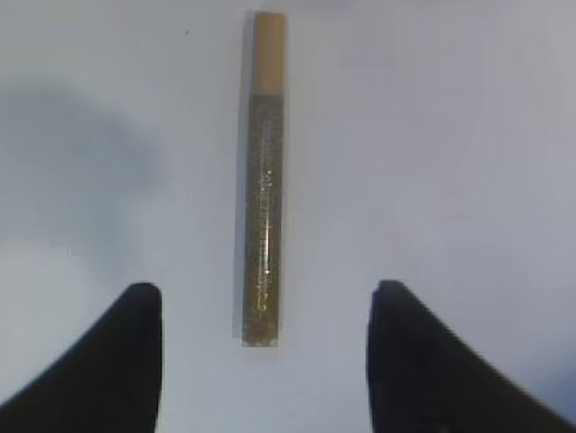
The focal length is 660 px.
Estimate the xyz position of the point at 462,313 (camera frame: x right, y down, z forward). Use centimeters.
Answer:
(7.2, 4.0, 28.5)

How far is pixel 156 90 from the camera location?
253 millimetres

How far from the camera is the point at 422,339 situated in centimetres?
9.8

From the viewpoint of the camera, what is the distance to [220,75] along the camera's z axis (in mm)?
257

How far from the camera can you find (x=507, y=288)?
287 mm

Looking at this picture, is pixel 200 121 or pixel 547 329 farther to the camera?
pixel 547 329

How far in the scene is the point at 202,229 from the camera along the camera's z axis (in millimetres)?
263

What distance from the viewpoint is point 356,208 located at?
10.72 inches

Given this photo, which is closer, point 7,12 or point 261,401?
point 7,12

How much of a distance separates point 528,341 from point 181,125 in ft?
0.560

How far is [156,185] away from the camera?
25.8 centimetres

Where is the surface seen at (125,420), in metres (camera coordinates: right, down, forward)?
(-0.023, 0.028, 0.095)

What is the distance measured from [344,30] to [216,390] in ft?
0.504

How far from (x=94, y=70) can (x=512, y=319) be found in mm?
200

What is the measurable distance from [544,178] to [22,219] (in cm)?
21.3

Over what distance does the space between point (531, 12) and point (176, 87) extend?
0.491 feet

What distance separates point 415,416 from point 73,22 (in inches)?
8.15

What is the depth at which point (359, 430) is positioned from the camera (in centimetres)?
28.3

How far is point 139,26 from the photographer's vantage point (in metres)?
0.250

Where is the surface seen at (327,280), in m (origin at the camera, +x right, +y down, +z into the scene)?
(0.016, 0.026, 0.274)
